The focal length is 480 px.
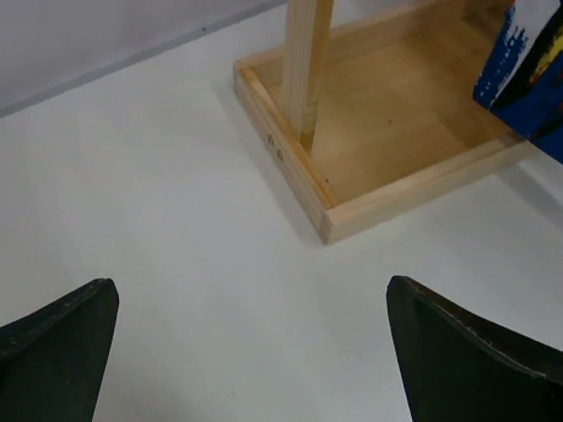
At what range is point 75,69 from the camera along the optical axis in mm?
603

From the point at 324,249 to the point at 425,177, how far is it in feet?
0.404

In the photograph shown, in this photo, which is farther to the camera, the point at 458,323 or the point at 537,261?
the point at 537,261

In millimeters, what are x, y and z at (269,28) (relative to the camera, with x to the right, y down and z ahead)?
(-18, -249, 664)

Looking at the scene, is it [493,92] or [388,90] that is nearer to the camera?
[493,92]

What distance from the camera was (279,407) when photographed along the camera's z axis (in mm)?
417

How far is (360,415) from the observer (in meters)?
0.419

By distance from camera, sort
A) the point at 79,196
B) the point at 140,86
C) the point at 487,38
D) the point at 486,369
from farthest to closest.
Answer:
the point at 487,38 > the point at 140,86 > the point at 79,196 > the point at 486,369

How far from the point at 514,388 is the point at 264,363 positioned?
14.91 inches

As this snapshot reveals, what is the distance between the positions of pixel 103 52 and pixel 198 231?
288 millimetres

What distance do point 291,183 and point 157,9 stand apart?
0.296 metres

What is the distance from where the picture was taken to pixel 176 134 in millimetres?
564

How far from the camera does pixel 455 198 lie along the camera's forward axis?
0.539m

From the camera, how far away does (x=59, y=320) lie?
0.339 feet

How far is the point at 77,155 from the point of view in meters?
0.543

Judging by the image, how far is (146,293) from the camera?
46.3 centimetres

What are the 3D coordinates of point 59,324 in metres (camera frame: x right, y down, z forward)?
(-0.050, 0.026, 0.103)

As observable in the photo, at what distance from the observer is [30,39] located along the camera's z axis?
540mm

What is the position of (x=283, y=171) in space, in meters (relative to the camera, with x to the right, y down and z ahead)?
(0.002, -0.043, 0.531)

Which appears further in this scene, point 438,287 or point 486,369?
point 438,287

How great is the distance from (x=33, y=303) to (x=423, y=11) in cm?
57.3

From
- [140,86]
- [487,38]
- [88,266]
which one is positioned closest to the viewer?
[88,266]

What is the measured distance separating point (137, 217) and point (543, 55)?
1.356 ft
